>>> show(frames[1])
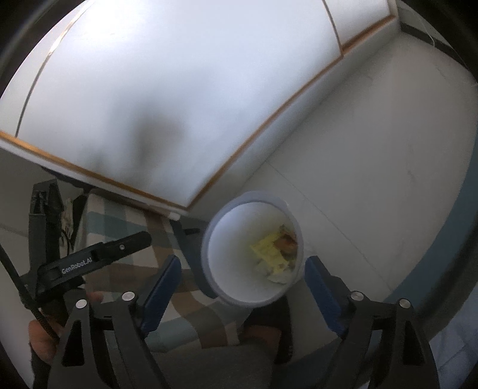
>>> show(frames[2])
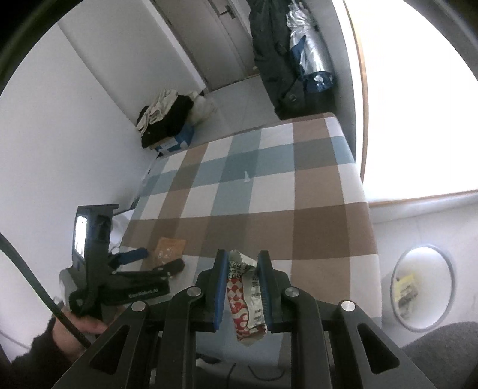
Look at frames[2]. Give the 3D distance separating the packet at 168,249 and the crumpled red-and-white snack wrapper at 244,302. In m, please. 0.200m.
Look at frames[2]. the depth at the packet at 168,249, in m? 0.265m.
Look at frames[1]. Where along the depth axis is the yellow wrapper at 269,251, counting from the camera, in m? 0.441m.
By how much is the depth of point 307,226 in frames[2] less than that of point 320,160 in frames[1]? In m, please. 0.308m.
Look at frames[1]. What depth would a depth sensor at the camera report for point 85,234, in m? 0.288m.
